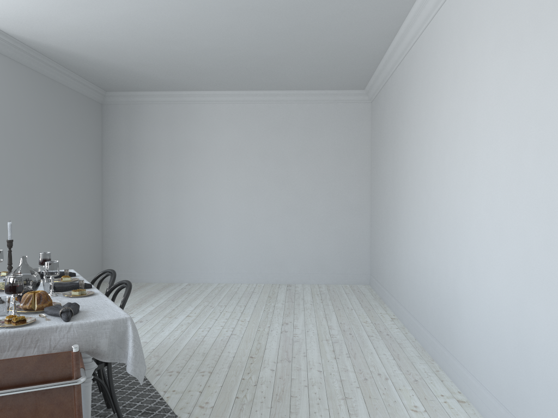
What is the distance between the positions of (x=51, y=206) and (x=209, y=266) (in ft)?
9.23

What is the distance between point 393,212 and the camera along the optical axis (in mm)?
6388

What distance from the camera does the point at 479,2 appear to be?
3369 millimetres

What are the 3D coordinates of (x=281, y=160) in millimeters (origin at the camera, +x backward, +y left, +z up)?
(-8434, -43, 851)

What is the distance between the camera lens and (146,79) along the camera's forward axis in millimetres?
7550

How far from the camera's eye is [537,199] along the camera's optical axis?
8.35 feet

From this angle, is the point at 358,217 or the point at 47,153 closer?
the point at 47,153

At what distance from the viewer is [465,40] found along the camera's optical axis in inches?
144

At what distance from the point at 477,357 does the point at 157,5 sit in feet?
13.7

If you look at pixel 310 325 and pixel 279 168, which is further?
pixel 279 168

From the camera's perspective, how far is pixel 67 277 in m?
3.53

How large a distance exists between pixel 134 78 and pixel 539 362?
22.2 feet

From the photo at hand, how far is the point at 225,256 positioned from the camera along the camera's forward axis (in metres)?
8.50

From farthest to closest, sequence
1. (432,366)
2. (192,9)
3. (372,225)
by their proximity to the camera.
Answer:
(372,225) > (192,9) > (432,366)

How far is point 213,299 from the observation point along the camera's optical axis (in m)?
7.10

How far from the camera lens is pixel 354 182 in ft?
27.5

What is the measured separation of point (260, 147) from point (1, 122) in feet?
13.3

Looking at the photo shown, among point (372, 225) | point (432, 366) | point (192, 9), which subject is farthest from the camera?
point (372, 225)

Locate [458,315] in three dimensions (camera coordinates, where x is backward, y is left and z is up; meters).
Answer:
(-3.79, -1.41, -0.84)

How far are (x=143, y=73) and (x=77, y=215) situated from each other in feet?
8.06

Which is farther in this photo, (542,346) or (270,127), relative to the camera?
(270,127)

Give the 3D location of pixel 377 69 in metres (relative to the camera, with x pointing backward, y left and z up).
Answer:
(-6.89, -1.41, 1.98)

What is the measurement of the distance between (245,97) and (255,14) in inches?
135
